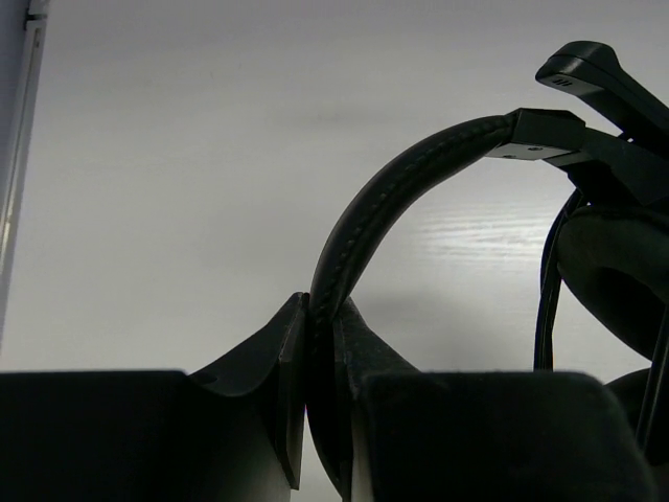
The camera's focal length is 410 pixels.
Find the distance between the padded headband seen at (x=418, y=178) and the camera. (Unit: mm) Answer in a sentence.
The camera sees the padded headband seen at (x=418, y=178) at a depth of 118 millimeters.
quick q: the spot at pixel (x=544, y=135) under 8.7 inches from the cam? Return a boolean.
true
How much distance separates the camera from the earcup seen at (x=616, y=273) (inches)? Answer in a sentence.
From where the picture was taken, the earcup seen at (x=616, y=273) is about 6 inches away.
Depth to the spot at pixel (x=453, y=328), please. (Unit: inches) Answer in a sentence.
From where the picture was taken, the spot at pixel (x=453, y=328) is about 13 inches away.
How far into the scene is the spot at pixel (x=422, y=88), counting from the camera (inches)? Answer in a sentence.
Measured from the camera, the spot at pixel (x=422, y=88) is 15 inches away.
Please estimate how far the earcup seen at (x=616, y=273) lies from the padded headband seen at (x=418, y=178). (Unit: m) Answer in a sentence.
The straight-line distance between the earcup seen at (x=616, y=273) and the padded headband seen at (x=418, y=178) is 0.09 meters.
